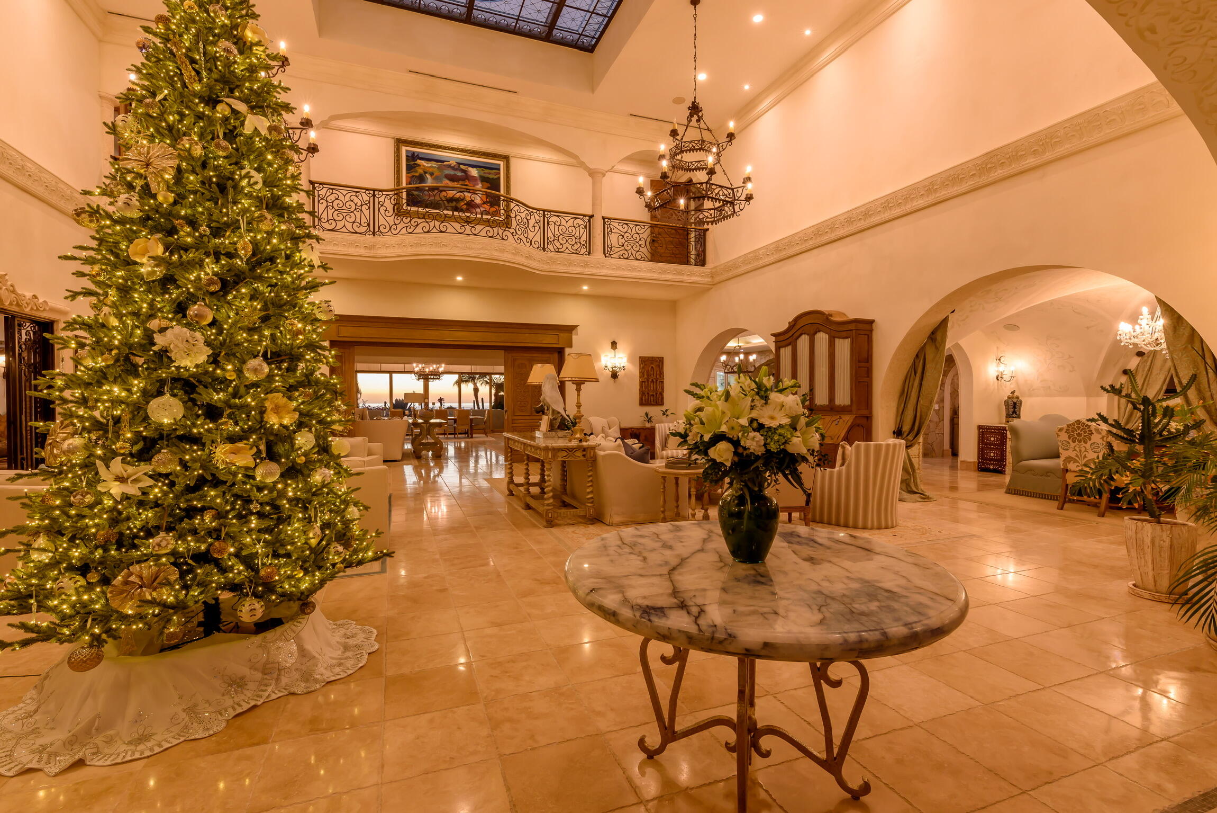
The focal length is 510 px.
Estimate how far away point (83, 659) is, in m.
1.782
